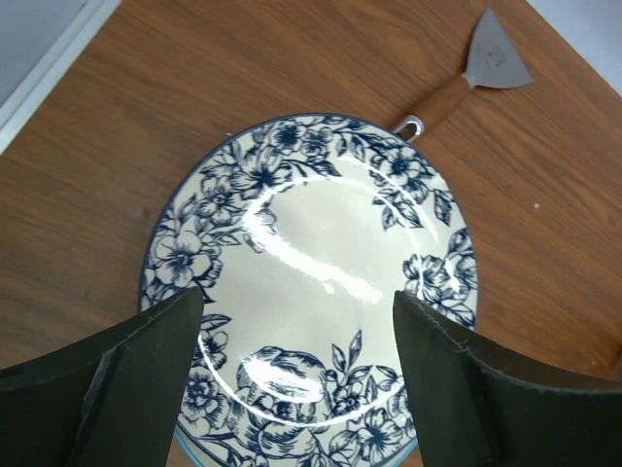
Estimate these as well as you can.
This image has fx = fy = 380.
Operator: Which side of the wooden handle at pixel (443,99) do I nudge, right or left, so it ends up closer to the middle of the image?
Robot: right
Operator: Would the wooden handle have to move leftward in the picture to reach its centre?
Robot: yes
